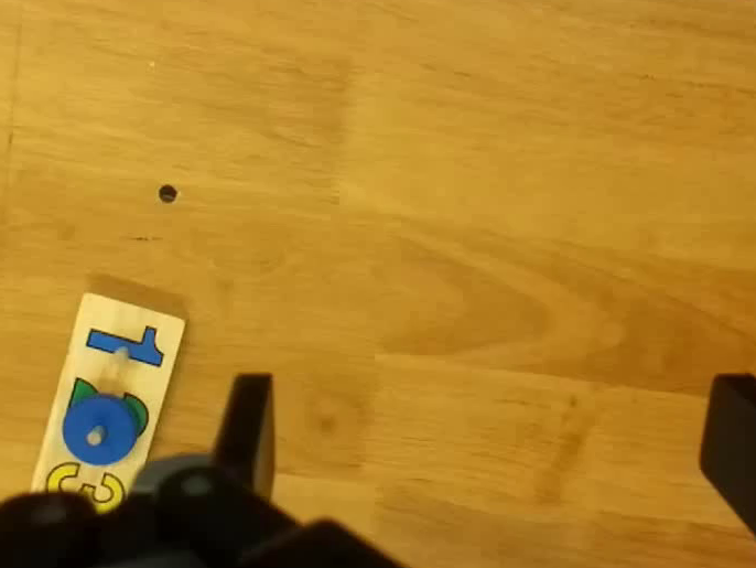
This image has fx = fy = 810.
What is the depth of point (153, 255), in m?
0.42
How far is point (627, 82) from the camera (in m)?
0.42
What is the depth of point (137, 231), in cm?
42.0
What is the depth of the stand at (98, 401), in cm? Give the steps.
True span ~ 5.5 cm
Edge pixels: (56, 389), (159, 418)
Span in pixels = sqrt((159 - 56)**2 + (418 - 389)**2) = 107 px
Depth = focal length * true span / span in pixels = 810 * 5.5 / 107 = 41.6 cm
